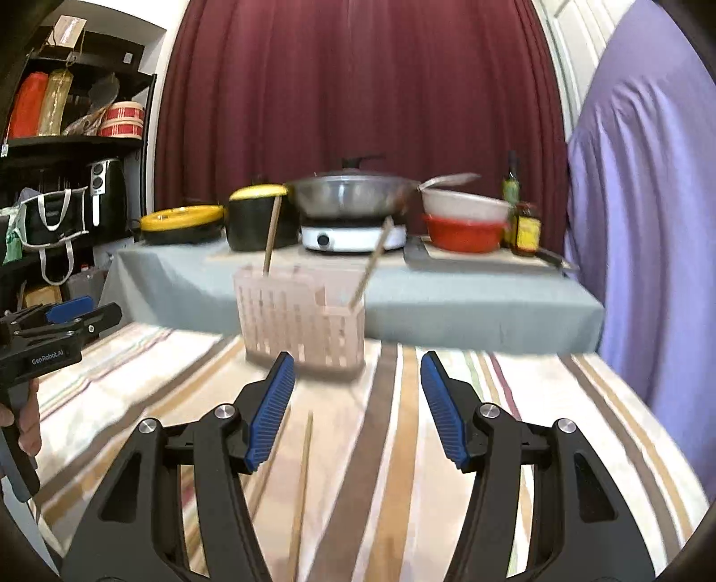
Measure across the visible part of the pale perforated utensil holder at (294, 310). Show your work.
Real size ≈ 14.4 cm
Edges: (298, 367), (300, 267)
Size in pixels = √((300 − 298)² + (367 − 267)²) = 100 px
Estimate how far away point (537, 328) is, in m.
0.44
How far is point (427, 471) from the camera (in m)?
0.22
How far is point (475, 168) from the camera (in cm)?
87.3
